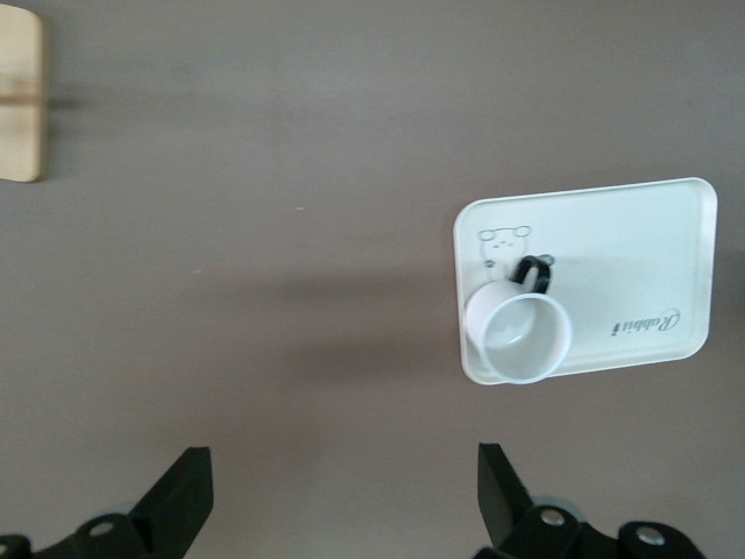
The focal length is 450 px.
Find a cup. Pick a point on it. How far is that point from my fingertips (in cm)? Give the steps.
Where the fingertips would meet: pixel (347, 455), depth ≈ 16.4 cm
Cup: pixel (518, 328), depth ≈ 53.5 cm
Forward = object depth − fingertip depth = 53.5 − 16.4 = 37.1 cm
Right of the fingertips ≈ 18.0 cm
Down from the fingertips ≈ -1.0 cm
Total distance = √(forward² + right² + down²) = √(37.1² + 18.0² + (-1.0)²) = 41.2 cm
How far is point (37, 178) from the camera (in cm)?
45.7
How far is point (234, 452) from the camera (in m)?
0.538
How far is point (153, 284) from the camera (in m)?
0.489
